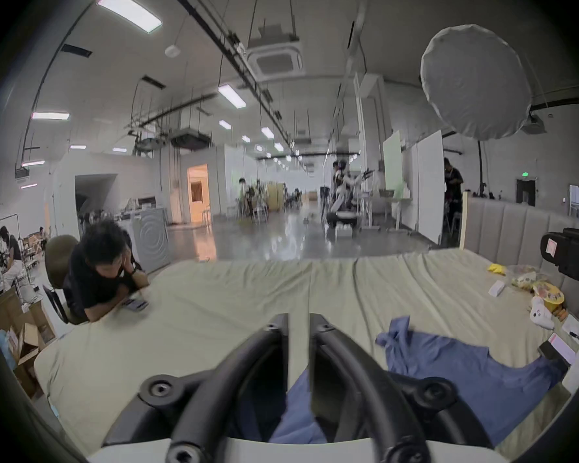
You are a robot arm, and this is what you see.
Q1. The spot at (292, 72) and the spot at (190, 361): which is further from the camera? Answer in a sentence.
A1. As for the spot at (292, 72) and the spot at (190, 361), the farther away is the spot at (292, 72).

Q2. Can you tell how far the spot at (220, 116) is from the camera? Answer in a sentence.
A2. Seen from the camera, the spot at (220, 116) lies at a depth of 20.3 ft.

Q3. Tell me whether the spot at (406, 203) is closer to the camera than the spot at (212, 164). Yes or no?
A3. Yes.

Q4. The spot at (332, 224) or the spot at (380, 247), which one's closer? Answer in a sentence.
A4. For the spot at (380, 247) versus the spot at (332, 224), closer to the camera is the spot at (380, 247).

